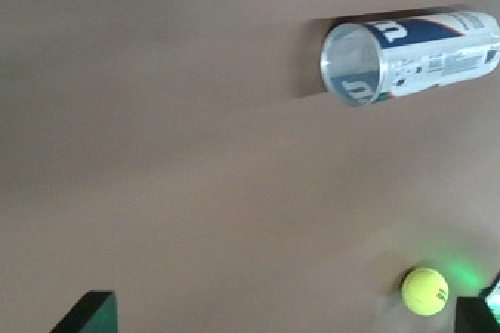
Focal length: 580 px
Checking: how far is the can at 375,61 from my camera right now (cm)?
50.0 centimeters
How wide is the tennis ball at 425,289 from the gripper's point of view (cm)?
6.7 centimeters
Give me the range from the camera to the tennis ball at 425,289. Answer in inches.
32.0 inches
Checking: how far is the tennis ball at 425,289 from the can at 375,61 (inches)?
17.4 inches
